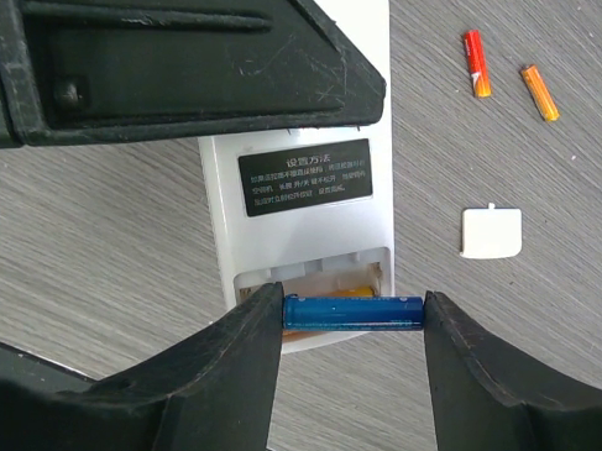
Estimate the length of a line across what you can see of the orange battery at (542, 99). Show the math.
Physical size ≈ 4.2 cm
Edges: (526, 66), (553, 120)
Size in the image = √((553 − 526)² + (120 − 66)²) = 60 px
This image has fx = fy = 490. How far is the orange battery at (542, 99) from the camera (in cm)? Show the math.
Depth = focal length × physical size ÷ size in the image = 490 × 4.2 ÷ 60 = 34.3 cm
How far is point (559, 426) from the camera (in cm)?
4.9
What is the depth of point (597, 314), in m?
0.400
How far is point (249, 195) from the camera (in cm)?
13.0
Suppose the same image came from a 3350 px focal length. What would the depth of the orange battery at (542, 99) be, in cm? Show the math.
Depth = focal length × physical size ÷ size in the image = 3350 × 4.2 ÷ 60 = 234.5 cm
